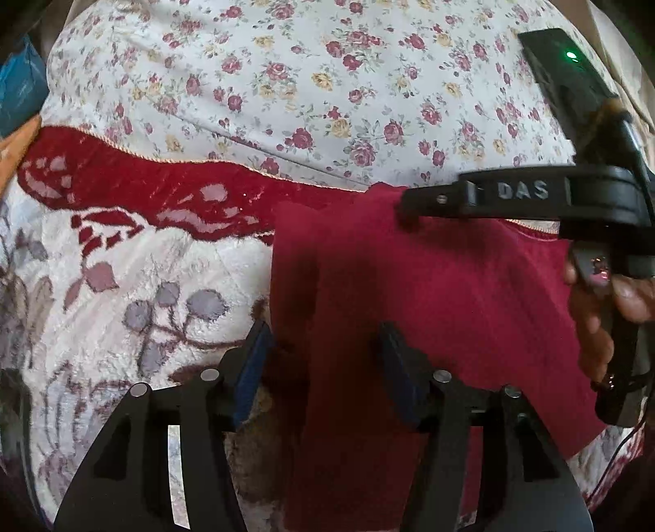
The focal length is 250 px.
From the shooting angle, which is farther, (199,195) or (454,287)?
(199,195)

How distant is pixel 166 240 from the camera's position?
167 millimetres

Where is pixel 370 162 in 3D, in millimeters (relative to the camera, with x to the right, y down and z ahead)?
(57, -129, 285)

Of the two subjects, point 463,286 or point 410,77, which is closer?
point 463,286

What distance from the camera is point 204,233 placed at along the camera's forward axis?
0.19 meters

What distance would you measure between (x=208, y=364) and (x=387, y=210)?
15.5 cm

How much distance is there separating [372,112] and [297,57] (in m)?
0.12

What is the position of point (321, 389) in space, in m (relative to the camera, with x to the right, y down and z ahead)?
(-0.001, 0.055, 0.107)

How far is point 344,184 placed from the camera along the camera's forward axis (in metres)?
0.30

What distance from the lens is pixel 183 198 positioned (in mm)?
217

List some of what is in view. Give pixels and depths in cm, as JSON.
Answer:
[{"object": "red-bordered blanket", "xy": [123, 266], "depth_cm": 16.5}, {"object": "dark red garment", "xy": [450, 307], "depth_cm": 13.7}]

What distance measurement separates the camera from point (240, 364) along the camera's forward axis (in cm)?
8.3

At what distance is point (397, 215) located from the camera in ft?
0.57

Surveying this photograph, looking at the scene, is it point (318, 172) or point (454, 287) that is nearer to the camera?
point (454, 287)

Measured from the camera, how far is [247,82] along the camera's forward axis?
23.2cm

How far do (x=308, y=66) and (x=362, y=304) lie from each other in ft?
0.93

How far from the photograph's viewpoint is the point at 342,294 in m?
0.13

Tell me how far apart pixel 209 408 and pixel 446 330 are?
124 mm
